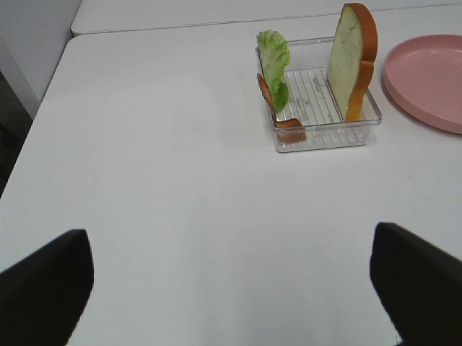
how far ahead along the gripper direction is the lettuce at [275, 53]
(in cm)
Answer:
39.7 cm.
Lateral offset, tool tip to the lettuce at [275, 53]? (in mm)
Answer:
Right 67 mm.
